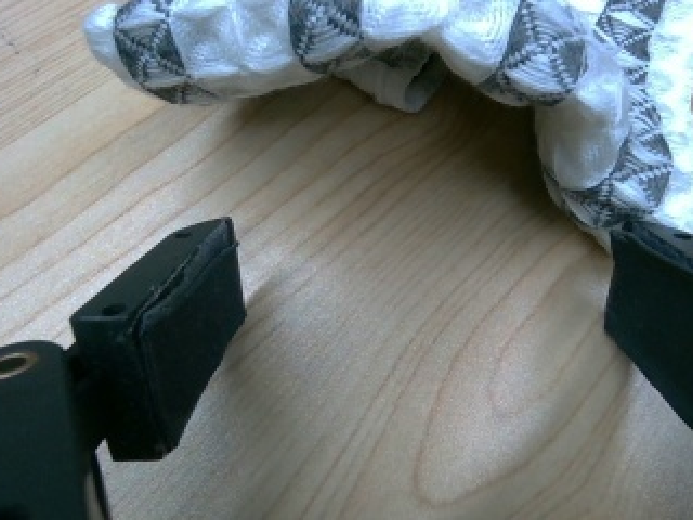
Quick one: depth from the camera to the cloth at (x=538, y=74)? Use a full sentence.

From where the picture was taken, the cloth at (x=538, y=74) is about 0.069 m away.

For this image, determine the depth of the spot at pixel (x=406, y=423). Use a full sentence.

The spot at pixel (x=406, y=423) appears at a camera distance of 0.092 m.

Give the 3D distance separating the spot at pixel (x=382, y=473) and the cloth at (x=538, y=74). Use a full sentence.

The 3D distance between the spot at pixel (x=382, y=473) and the cloth at (x=538, y=74) comes to 0.075 m.

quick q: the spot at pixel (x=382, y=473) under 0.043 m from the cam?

No

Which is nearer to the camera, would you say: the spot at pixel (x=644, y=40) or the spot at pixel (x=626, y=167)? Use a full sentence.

Of the spot at pixel (x=644, y=40) and the spot at pixel (x=626, y=167), nearest the camera position is the spot at pixel (x=626, y=167).

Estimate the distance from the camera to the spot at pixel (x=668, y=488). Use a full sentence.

Seen from the camera, the spot at pixel (x=668, y=488) lies at a depth of 0.083 m.

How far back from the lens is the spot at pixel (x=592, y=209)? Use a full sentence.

The camera is separated from the spot at pixel (x=592, y=209) by 0.079 m.

